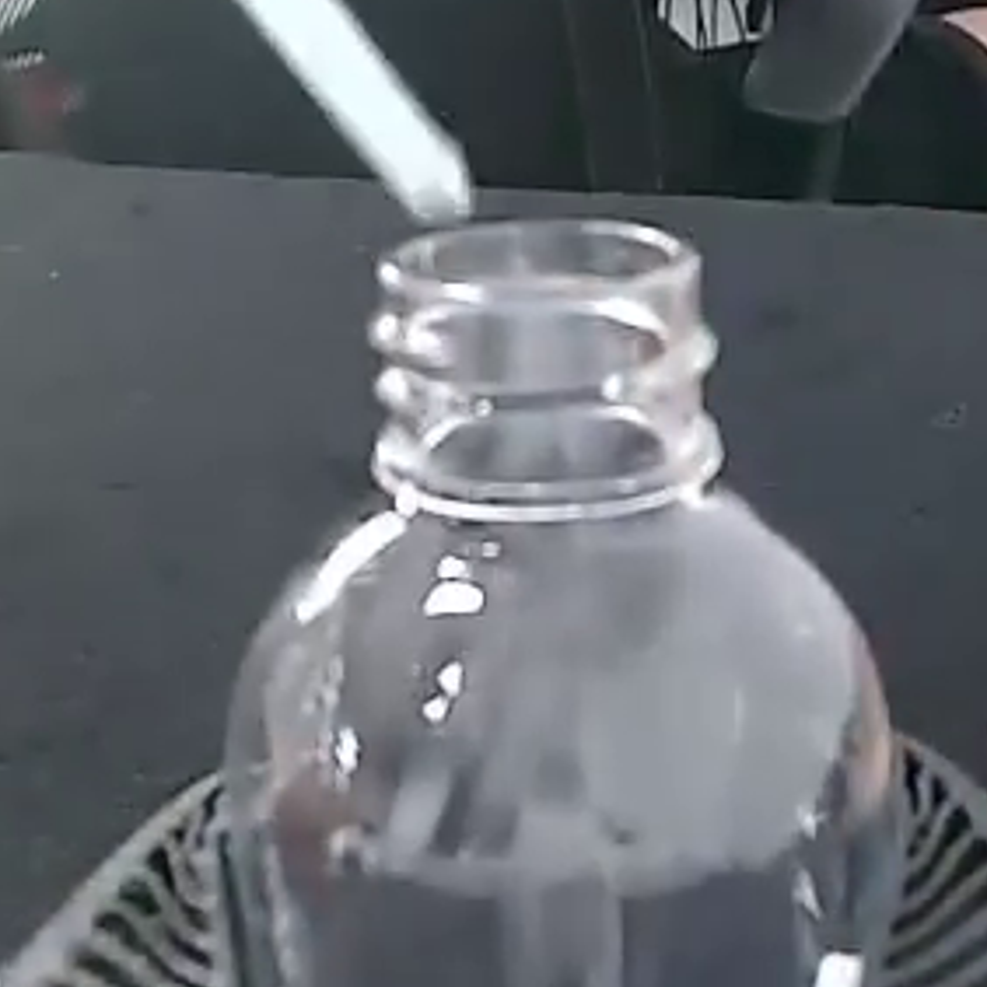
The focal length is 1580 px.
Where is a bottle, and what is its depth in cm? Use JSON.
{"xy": [561, 768], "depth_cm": 9.5}
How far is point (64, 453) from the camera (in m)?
0.432
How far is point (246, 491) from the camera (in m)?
0.415
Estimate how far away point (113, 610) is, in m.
0.379
